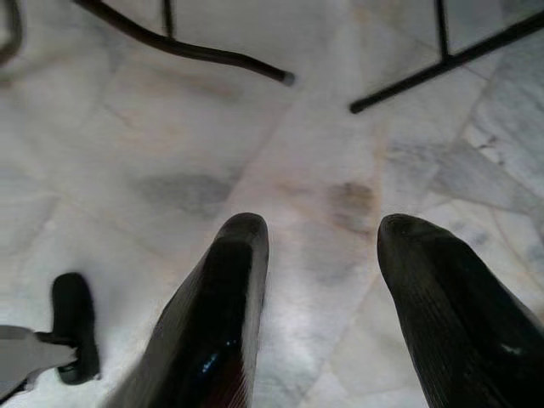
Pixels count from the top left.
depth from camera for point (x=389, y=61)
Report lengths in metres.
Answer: Approximately 0.690 metres.
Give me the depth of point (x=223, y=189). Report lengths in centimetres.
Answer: It's 65.9 centimetres away.
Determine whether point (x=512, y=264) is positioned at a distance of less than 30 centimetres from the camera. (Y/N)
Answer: N
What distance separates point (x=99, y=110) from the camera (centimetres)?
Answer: Approximately 66.9 centimetres.
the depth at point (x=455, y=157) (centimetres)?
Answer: Around 67.7 centimetres.
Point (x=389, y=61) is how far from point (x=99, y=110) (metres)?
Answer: Best guess: 0.588 metres.
